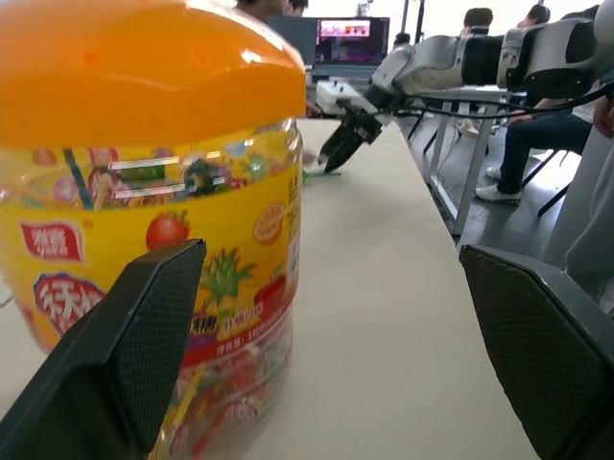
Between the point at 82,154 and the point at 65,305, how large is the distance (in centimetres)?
5.4

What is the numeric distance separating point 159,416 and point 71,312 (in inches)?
3.02

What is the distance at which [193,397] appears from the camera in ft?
0.541

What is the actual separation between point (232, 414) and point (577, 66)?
42.7 centimetres

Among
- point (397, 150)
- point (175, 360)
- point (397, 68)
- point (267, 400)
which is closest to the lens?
point (175, 360)

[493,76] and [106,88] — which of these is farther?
[493,76]

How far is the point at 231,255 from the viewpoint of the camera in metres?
0.131

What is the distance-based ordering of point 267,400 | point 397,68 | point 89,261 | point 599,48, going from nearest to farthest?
point 89,261, point 267,400, point 599,48, point 397,68

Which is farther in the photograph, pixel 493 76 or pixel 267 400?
pixel 493 76

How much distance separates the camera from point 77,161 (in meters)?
0.105

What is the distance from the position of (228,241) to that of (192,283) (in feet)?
0.119

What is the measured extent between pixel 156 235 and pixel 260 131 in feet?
0.158

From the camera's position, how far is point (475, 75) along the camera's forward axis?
1.407 feet

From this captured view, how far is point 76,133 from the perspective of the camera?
98 millimetres

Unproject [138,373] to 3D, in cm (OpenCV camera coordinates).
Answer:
(-2.8, 2.3, 6.2)

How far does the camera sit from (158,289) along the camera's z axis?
70 mm

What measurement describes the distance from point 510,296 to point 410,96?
0.465m

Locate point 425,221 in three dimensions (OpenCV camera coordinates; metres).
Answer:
(0.142, -0.012, 0.453)

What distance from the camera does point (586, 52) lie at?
0.355 m

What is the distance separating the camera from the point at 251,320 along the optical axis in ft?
0.492

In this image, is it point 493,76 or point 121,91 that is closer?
point 121,91

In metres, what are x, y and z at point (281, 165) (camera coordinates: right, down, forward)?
(-0.009, -0.024, 0.137)

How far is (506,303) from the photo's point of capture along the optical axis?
0.262 ft
